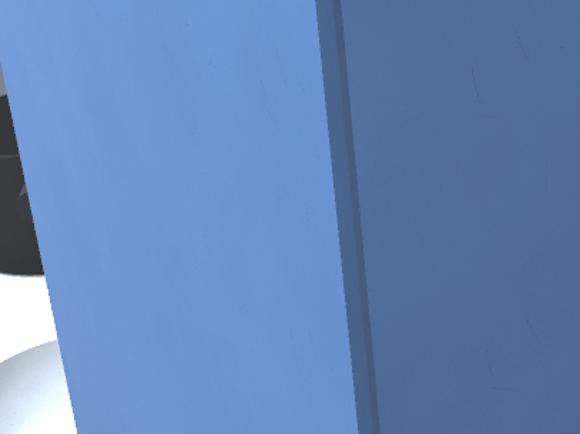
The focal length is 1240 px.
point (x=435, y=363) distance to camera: 26.0 cm
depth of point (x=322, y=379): 27.3 cm
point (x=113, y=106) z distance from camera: 37.6 cm
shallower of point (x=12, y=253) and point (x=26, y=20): point (x=26, y=20)
